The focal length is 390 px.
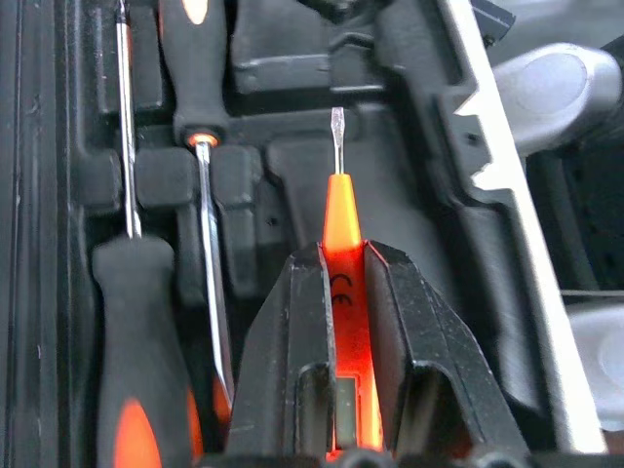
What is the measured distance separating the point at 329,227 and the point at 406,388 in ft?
0.16

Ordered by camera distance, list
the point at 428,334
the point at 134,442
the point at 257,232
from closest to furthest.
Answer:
the point at 428,334, the point at 134,442, the point at 257,232

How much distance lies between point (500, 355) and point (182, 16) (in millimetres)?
152

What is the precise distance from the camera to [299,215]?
0.12 m

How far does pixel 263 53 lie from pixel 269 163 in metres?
0.04

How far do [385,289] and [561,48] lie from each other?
368 millimetres

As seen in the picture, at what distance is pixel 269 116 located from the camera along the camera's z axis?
0.14 meters

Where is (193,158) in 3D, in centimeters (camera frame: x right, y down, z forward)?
(-3.7, -2.4, 12.0)

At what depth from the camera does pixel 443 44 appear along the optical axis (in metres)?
0.14

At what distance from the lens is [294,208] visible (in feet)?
0.39

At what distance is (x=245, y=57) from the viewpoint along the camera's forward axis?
5.18 inches

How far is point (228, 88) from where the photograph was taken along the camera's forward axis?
13.5cm

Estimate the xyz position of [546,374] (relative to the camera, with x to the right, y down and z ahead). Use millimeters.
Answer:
(68, 40, 110)

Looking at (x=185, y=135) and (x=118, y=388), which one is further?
(x=185, y=135)

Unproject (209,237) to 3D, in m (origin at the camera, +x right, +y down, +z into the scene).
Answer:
(-0.030, 0.001, 0.115)

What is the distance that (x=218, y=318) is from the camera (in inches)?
4.33

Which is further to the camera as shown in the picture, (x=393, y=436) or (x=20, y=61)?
(x=20, y=61)

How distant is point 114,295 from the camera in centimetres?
10.3

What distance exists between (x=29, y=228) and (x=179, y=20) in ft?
0.27

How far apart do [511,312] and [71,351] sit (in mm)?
124

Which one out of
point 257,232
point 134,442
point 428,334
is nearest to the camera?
point 428,334

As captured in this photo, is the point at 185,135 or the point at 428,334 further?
the point at 185,135

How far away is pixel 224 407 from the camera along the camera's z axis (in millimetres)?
105
